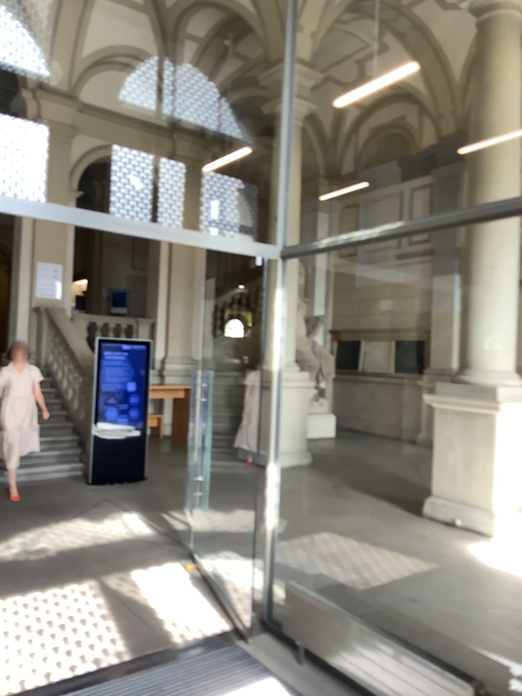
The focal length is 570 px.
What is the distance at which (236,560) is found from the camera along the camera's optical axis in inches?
178

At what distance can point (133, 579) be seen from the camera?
403cm

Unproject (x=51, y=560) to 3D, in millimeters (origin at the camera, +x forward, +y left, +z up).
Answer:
(4305, 1579, -1665)

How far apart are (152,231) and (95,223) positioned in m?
0.37

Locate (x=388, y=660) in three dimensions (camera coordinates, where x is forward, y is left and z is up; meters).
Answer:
(2.52, -0.57, -1.42)

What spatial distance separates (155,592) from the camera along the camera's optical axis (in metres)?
3.83

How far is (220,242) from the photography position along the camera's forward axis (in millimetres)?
3408

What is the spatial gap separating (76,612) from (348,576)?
197 centimetres

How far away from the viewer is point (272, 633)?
339cm

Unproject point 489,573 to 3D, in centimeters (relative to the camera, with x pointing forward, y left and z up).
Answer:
(441, -178, -181)

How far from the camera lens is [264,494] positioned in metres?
3.57

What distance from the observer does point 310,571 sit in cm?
439

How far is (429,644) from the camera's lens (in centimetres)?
334

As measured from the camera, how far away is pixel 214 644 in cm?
323
